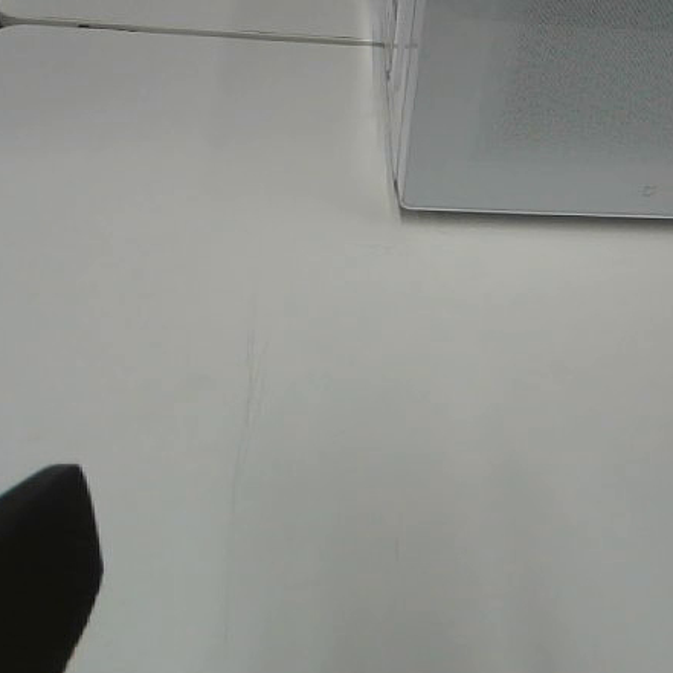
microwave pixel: (652, 101)
